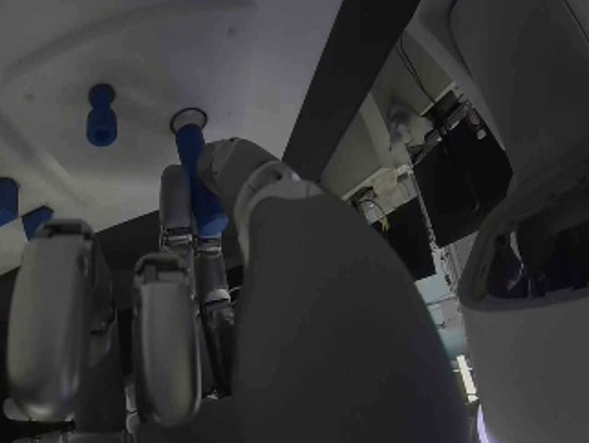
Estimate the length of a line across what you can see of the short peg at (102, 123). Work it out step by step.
Physical span ≈ 2.4 cm
Edges: (102, 83), (102, 147)
Apparent span = 147 − 83 = 64 px
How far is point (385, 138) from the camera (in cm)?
104.5
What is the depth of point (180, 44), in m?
0.088
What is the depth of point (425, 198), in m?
0.973
